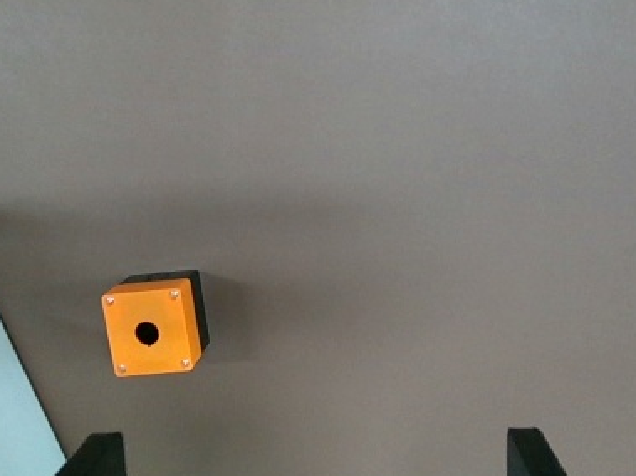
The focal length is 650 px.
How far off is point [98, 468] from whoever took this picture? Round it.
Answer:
6 inches
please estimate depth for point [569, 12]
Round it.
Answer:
22 inches
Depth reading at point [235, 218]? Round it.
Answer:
25 inches
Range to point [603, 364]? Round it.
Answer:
25 inches
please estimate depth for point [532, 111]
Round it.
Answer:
23 inches
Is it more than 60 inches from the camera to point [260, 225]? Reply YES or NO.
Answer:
NO
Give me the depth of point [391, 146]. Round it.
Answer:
24 inches
